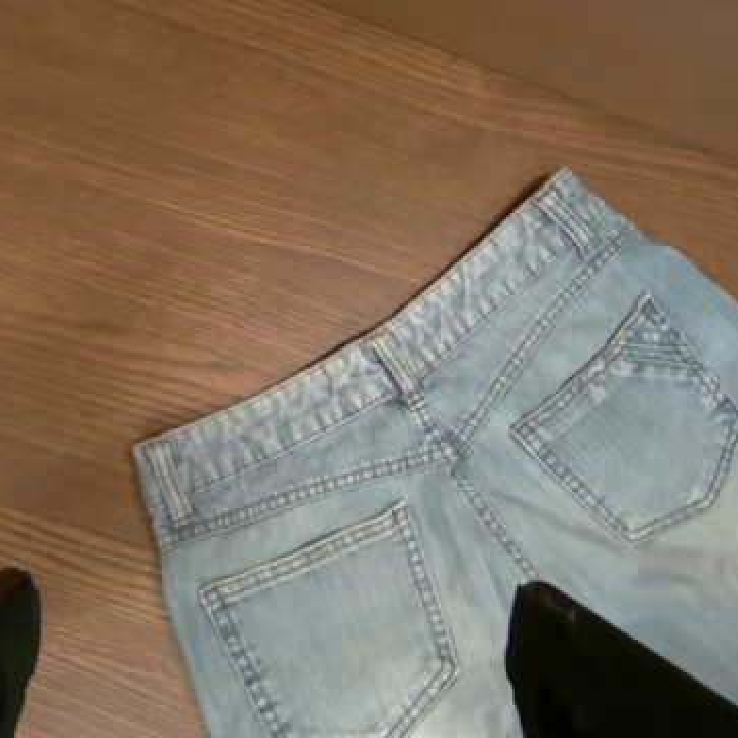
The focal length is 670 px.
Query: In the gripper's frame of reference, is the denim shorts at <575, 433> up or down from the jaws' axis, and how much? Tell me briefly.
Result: It's 15 cm down in the gripper's frame.
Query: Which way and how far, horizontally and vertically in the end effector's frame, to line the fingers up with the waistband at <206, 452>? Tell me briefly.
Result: You'd move 4 cm left and 15 cm down.
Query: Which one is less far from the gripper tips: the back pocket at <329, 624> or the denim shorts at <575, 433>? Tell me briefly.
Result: The back pocket.
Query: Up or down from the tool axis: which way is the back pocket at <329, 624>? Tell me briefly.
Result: Go down.
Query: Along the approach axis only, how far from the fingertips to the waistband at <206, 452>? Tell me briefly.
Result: Roughly 27 cm.
